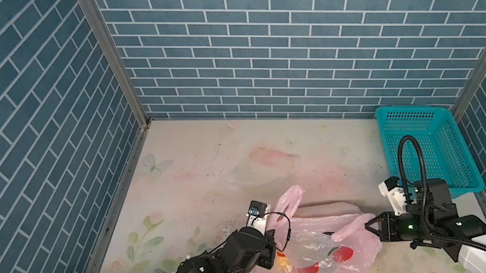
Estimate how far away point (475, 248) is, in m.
0.531
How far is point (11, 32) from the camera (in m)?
0.672
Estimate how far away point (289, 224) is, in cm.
69.2
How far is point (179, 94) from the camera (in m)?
1.192
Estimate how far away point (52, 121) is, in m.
0.787
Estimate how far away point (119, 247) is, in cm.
92.2
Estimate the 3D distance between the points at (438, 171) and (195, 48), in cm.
89.7
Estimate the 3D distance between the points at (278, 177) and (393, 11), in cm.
61.5
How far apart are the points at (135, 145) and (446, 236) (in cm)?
108.2
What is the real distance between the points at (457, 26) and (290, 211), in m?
0.756
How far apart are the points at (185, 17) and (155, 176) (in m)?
0.512
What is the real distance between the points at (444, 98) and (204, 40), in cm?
88.0
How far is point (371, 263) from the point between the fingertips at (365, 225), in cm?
9.0
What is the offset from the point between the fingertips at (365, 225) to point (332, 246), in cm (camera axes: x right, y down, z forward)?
-8.9, 4.1, -4.0
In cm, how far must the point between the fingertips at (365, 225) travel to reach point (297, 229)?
17.1
